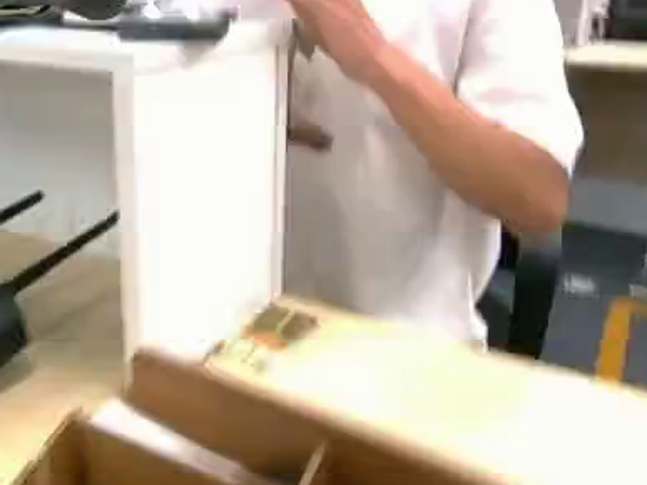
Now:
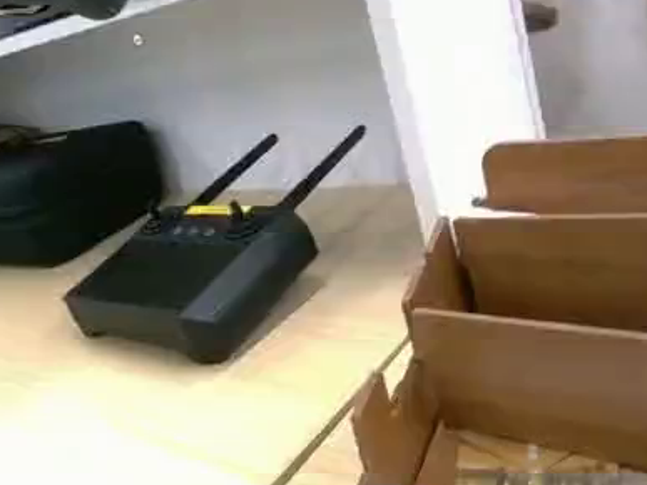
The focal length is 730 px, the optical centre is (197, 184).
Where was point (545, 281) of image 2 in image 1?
out of view
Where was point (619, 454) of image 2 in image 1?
out of view
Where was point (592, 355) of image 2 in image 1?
out of view
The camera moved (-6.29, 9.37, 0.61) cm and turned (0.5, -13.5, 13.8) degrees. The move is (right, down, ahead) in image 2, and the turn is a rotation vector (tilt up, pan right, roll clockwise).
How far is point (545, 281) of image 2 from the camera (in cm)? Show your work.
In image 1: out of view, so can't triangulate
Estimated depth ≈ 30.4 cm
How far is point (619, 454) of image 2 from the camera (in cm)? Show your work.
In image 1: out of view, so can't triangulate
Estimated depth ≈ 25.8 cm
